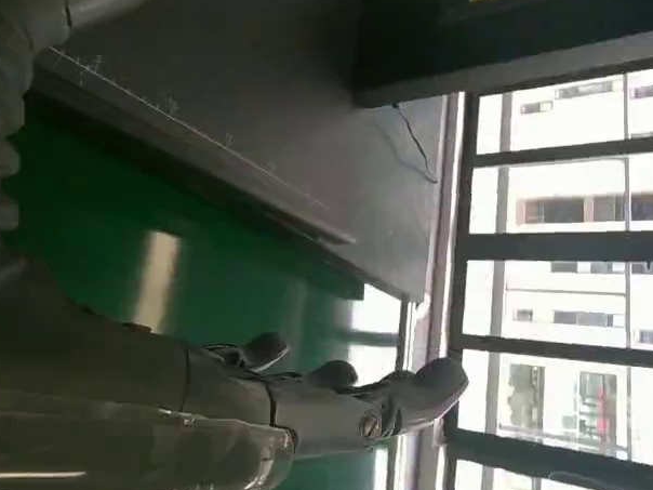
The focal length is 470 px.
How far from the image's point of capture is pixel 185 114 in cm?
27.8

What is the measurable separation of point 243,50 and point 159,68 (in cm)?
7.8

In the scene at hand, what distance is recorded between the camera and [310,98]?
39.2cm

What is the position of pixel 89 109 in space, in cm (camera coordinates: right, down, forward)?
(-11.8, -6.8, 23.6)

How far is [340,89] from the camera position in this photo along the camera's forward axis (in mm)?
429

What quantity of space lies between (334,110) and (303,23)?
77mm

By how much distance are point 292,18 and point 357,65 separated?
0.098 meters

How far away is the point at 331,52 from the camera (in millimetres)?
416

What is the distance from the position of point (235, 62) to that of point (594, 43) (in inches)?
10.08

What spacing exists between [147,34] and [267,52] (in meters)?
0.106

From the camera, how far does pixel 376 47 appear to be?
0.437 meters

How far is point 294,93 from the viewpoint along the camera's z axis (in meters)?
0.372

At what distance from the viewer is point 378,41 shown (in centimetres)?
43.6

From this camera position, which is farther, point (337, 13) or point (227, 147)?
point (337, 13)

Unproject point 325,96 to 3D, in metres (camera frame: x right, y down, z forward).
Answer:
(0.000, -0.130, 0.411)

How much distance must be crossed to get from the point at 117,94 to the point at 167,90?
0.032 m

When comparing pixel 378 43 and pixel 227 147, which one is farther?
pixel 378 43

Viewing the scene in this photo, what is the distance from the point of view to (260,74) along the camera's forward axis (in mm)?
336

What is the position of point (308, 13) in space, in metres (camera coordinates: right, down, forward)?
(-0.014, -0.191, 0.386)

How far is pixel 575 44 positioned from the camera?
33.8cm
